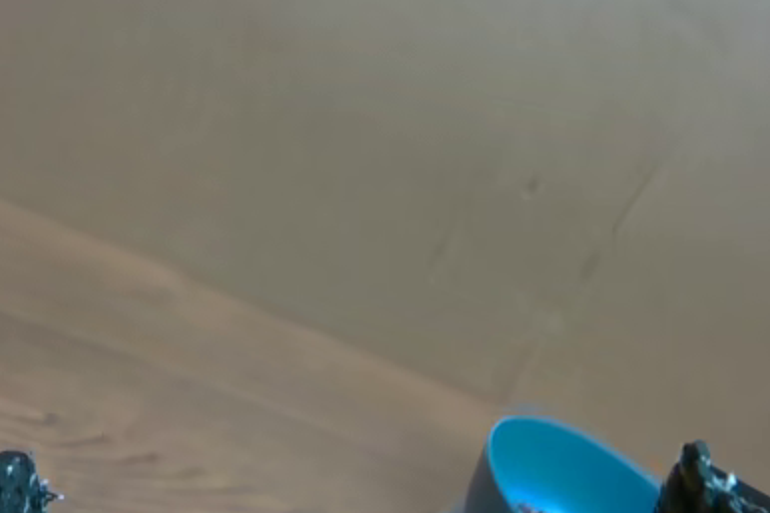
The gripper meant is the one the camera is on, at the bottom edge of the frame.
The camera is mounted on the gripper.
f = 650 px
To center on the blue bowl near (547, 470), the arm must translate right.
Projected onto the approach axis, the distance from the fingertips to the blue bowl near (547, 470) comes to 280mm.
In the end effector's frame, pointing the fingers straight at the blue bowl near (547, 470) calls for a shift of 132mm to the right and 266mm down.
